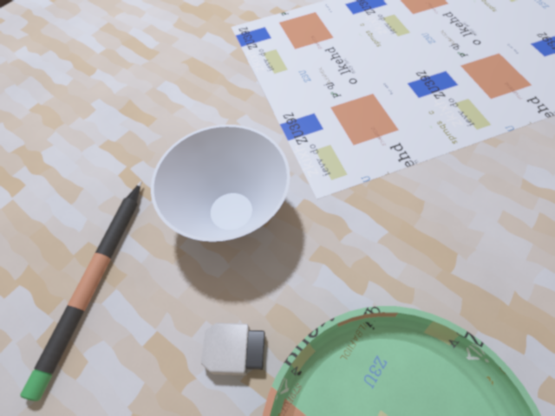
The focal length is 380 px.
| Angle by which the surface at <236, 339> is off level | 0 deg |
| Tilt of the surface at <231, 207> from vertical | 90 deg |
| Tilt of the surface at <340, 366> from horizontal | 0 deg |
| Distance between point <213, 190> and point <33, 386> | 154 mm |
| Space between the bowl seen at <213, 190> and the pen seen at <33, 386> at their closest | 40 mm |
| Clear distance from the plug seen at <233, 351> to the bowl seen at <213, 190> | 48 mm |
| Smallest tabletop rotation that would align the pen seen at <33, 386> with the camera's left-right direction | 75 deg |
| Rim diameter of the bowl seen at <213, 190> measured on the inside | 81 mm |
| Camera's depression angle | 60 deg |
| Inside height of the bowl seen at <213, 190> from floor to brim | 41 mm |
